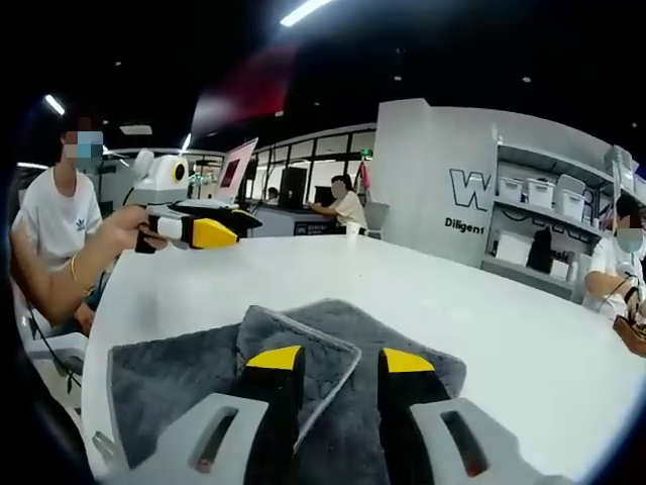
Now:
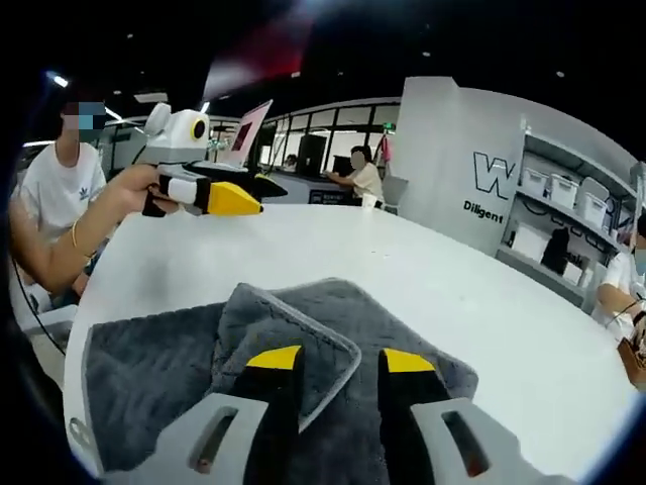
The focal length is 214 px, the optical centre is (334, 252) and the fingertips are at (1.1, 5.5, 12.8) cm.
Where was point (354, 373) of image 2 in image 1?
[353, 373]
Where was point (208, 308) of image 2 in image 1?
[224, 329]
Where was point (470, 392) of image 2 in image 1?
[459, 380]
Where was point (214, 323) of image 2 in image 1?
[232, 340]
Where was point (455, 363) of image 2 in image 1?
[443, 356]
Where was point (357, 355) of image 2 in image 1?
[357, 354]
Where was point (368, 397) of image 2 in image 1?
[369, 397]
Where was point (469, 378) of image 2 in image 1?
[457, 366]
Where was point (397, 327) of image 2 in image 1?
[389, 334]
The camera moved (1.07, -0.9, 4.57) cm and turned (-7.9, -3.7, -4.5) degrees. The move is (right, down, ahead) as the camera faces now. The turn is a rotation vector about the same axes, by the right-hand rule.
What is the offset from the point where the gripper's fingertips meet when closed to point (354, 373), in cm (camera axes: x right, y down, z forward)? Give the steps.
In image 1: (353, 373)
Lens distortion: significant, but it mostly cancels in the depth
Without the rotation = (353, 373) rotated by (7.9, 3.7, 4.5) degrees = (357, 339)
Shift in y = 339 - 373 = -34 px
Pixels from centre = 339 - 252 = 87 px
Depth = (focal length * move down - pixels from centre * move ahead) / shift = (214 * (-0.9) - 87 * 4.57) / (-34) = (-192.6 - 397.59) / (-34) = -590.19 / (-34) = 17.4 cm
Right of the camera ≈ 1.9 cm
Down from the camera ≈ 11.1 cm
Offset = (right, down, depth) - fingertips = (1.9, 11.1, 17.4) - (1.1, 5.5, 12.8) = (0.8, 5.6, 4.6) cm
Between the fingers? no
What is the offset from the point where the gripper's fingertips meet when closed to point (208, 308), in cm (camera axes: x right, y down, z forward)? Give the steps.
In image 1: (224, 329)
Lens distortion: too large to triangulate
Depth ≈ 20.4 cm
Right of the camera ≈ -14.1 cm
Down from the camera ≈ 6.3 cm
Offset = (right, down, depth) - fingertips = (-14.1, 6.3, 20.4) - (1.1, 5.5, 12.8) = (-15.2, 0.8, 7.6) cm
Between the fingers? no
